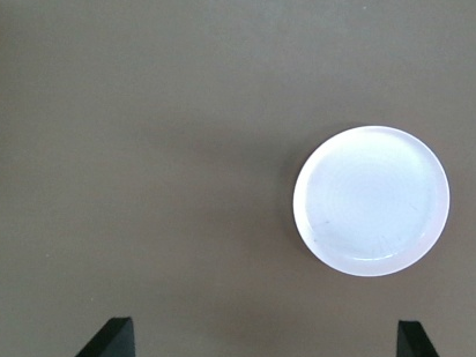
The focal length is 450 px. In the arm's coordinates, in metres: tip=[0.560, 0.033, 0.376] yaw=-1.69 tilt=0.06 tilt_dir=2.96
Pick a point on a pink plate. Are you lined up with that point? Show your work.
Pink plate: pixel (372, 202)
Spot straight below the gripper: (288, 161)
Error right in the image: about 0.101 m
Error up in the image: about -0.049 m
Image right, in the arm's axes = (cos(yaw), sin(yaw)) = (cos(-1.69), sin(-1.69)) = (-0.119, -0.993)
Image up, in the arm's axes = (-sin(yaw), cos(yaw)) = (0.993, -0.119)
Move = error right * image right + error up * image up = 0.101 * (-0.119, -0.993) + (-0.049) * (0.993, -0.119) = (-0.061, -0.094) m
New position = tip + move = (0.560, 0.033) + (-0.061, -0.094) = (0.499, -0.061) m
Distance to move = sqrt((-0.061)^2 + (-0.094)^2) = 0.112 m
Lined up (within 0.02 m)? 0.112 >= 0.02, so no
